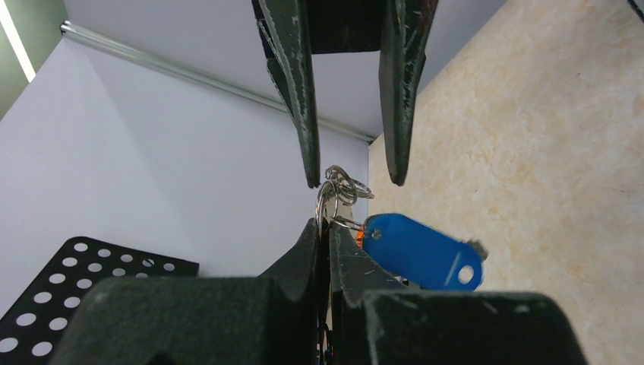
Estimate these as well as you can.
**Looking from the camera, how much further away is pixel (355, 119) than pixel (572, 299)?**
69.0 centimetres.

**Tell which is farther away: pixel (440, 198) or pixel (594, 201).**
Pixel (440, 198).

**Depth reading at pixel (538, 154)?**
50.7 centimetres.

